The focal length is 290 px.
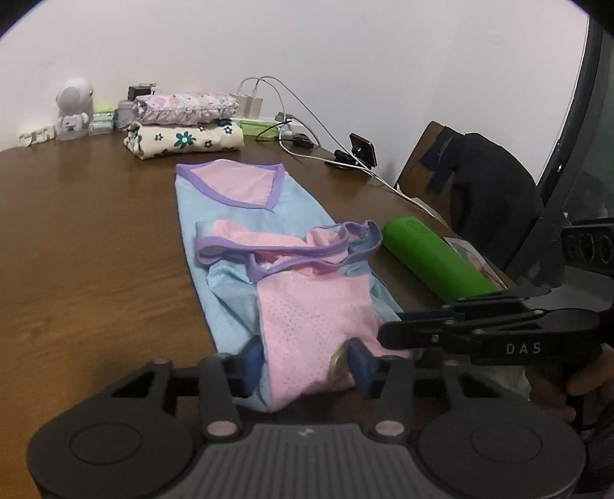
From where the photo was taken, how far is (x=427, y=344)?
0.507 feet

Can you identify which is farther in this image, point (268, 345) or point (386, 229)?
point (386, 229)

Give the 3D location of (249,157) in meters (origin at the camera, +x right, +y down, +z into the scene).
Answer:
(-0.097, -0.201, 0.441)

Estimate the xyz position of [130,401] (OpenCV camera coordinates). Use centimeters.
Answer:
(-4.8, 3.3, 6.1)

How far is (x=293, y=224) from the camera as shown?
284 mm

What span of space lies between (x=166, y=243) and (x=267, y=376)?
0.152 metres

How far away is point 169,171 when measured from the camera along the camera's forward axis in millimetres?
329

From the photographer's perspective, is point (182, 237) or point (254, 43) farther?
point (254, 43)

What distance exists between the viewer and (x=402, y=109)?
97.0 centimetres

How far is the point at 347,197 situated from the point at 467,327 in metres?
0.314

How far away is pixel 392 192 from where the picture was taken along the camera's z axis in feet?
1.684

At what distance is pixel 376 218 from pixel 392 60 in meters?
0.832

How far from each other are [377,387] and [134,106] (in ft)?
1.566

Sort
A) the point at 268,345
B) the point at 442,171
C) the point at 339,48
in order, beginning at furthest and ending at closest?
the point at 442,171
the point at 339,48
the point at 268,345

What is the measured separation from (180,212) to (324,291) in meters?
0.169

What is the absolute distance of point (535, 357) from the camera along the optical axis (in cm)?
10.8

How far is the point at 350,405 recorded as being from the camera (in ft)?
0.511

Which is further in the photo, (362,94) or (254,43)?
(362,94)

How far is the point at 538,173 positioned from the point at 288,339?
47.73 inches

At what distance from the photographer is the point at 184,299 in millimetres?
182

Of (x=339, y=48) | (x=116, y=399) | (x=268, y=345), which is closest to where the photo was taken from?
(x=116, y=399)

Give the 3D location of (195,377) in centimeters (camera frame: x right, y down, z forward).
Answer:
(-3.8, 3.4, 8.8)

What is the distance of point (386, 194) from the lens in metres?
0.489
